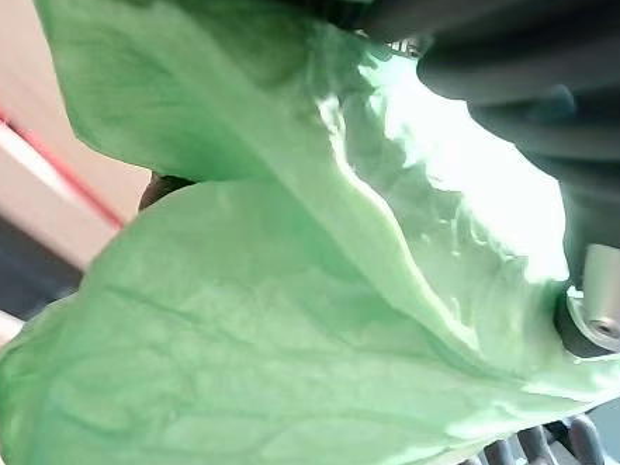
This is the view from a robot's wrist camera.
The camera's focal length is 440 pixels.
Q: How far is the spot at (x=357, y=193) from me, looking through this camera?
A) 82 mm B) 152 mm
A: A)
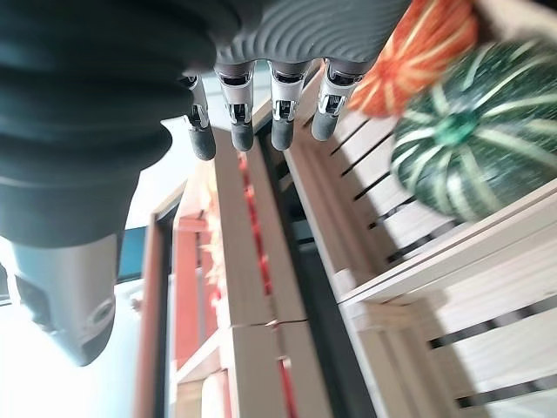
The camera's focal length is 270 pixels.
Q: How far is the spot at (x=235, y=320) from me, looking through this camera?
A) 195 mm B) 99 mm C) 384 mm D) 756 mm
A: C)
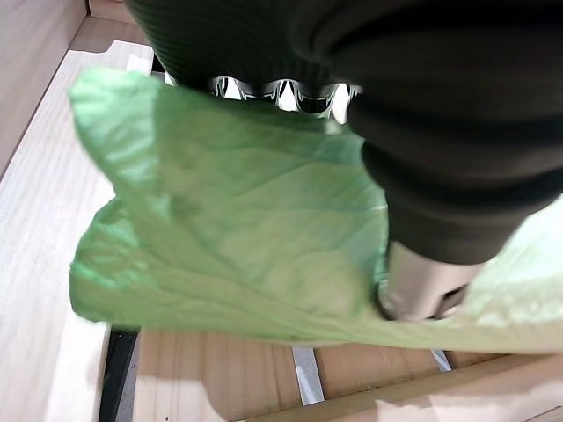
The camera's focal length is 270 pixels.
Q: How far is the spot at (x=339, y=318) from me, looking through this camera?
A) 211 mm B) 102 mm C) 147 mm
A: B)
